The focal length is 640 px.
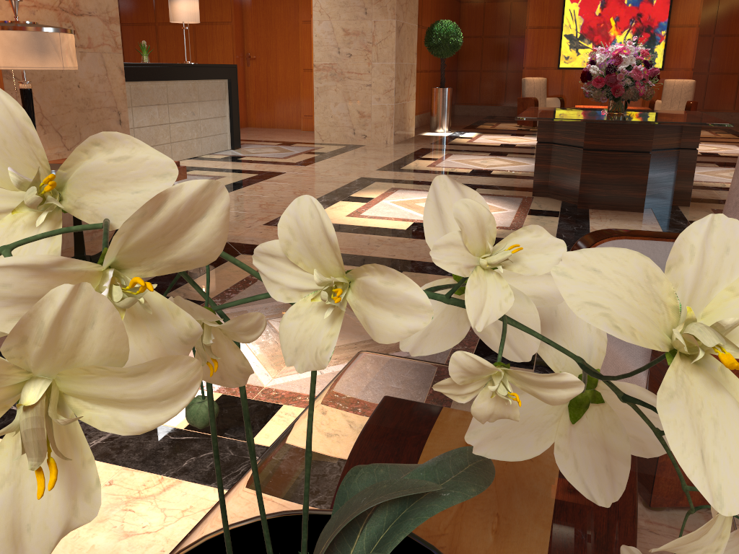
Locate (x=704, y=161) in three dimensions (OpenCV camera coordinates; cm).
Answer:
(430, -115, 821)

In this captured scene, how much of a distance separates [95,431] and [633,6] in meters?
13.1

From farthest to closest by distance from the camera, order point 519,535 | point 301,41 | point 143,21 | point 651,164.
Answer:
point 143,21
point 301,41
point 651,164
point 519,535

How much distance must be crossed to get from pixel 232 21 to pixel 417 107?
3.75m

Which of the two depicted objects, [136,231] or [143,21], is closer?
[136,231]

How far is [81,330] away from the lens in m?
0.24

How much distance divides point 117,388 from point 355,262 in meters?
3.57

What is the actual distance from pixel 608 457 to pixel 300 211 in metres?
0.34

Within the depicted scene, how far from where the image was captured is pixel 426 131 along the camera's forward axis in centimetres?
1179

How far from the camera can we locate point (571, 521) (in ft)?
3.03

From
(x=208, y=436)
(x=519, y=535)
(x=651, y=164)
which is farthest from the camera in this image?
(x=651, y=164)

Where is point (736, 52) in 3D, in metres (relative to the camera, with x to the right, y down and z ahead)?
(8.01, -4.35, 13.96)

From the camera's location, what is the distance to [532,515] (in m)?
0.94

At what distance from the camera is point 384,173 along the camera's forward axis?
7.06 metres

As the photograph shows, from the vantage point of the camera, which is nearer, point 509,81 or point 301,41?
point 301,41

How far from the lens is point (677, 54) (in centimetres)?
1240

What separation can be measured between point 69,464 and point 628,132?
5.41 meters

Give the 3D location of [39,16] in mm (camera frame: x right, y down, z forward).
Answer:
(-1899, -1353, 3678)

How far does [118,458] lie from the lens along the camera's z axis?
1.89m

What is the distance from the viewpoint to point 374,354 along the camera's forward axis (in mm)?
1456

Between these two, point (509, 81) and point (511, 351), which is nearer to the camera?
point (511, 351)

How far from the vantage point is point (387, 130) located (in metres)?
9.72

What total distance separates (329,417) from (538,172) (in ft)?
16.3
